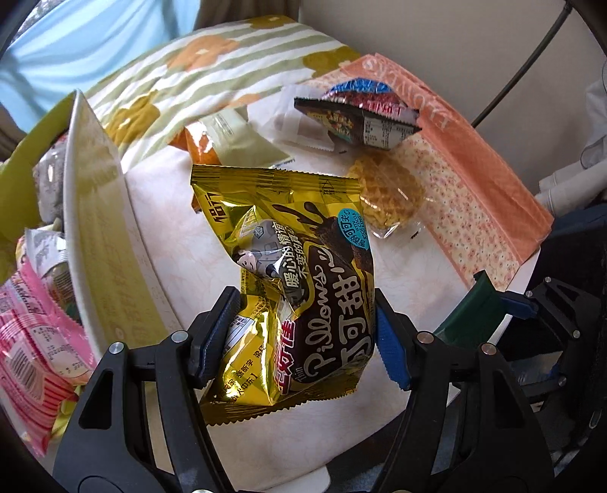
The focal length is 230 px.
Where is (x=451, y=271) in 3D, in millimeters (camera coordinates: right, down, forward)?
(167, 44, 226)

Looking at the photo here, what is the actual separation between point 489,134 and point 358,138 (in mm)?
693

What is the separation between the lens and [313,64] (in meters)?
0.615

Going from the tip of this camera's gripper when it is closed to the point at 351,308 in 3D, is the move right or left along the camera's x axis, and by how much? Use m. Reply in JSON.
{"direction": "right", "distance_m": 0.019}

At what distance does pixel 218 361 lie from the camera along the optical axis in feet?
0.245

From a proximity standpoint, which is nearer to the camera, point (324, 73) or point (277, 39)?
point (324, 73)

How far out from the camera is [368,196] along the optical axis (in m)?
0.219

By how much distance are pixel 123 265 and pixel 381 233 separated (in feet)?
0.796

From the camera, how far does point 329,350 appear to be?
79mm

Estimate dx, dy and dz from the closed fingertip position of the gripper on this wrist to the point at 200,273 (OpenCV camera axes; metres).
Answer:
(-0.102, 0.005, 0.081)

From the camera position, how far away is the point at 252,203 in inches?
3.98

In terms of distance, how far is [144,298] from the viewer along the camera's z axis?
16.5 centimetres

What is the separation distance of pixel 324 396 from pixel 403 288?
15.9cm

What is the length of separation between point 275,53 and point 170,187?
27.65 inches

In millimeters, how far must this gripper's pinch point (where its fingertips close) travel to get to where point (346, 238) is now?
44

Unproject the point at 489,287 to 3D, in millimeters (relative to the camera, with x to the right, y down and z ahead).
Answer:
(145, 43, 137)

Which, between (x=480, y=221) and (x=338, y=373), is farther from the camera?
(x=480, y=221)

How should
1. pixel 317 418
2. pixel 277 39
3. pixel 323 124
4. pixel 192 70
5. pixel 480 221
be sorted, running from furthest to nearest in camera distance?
pixel 277 39 > pixel 192 70 > pixel 480 221 > pixel 323 124 > pixel 317 418

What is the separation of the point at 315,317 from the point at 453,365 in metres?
0.056

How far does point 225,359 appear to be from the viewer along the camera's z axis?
3.02 inches

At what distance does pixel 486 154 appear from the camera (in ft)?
0.774

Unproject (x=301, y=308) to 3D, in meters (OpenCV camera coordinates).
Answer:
(-0.001, 0.027, 0.080)

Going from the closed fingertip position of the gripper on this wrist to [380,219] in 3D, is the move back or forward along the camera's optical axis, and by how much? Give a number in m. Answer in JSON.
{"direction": "forward", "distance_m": 0.088}

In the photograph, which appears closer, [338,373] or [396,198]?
[338,373]

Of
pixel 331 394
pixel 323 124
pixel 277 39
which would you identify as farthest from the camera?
pixel 277 39

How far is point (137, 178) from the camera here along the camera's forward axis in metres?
0.244

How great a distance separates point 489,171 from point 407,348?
0.997 feet
